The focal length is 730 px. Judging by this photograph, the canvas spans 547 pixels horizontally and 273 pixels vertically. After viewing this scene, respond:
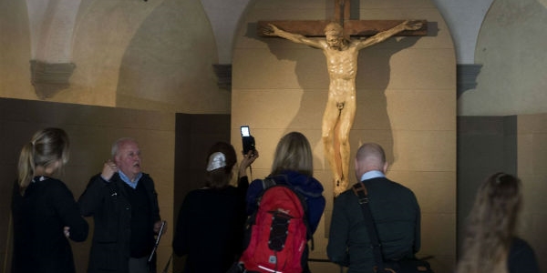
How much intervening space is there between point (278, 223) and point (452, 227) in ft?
15.3

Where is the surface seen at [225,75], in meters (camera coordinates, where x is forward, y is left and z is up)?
(8.09, 0.53, 0.69)

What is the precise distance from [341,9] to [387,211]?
427 cm

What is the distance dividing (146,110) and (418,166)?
2923mm

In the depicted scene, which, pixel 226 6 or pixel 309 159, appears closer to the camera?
pixel 309 159

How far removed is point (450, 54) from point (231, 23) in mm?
2412

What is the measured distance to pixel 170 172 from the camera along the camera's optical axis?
25.7 ft

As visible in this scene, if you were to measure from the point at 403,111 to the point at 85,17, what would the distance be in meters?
3.54

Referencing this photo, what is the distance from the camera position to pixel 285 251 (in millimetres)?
3260

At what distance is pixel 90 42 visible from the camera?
791 centimetres

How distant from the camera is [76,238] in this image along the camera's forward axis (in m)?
3.40

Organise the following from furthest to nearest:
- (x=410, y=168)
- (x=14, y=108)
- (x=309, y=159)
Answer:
(x=410, y=168)
(x=14, y=108)
(x=309, y=159)

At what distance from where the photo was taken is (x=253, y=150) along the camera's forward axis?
4.45 metres

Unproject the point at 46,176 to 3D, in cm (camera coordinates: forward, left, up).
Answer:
(342, 107, -19)

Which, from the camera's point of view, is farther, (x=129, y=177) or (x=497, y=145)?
(x=497, y=145)

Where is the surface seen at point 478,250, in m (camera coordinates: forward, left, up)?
(2.48, -0.70, -0.39)

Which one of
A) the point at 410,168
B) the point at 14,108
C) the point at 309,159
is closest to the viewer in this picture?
the point at 309,159

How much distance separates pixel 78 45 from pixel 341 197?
5352 mm

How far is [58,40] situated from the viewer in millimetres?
7617

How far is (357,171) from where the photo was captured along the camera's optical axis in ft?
10.9

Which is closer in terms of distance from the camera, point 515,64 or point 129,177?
point 129,177

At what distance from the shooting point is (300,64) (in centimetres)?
775

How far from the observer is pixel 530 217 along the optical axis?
7.43 m
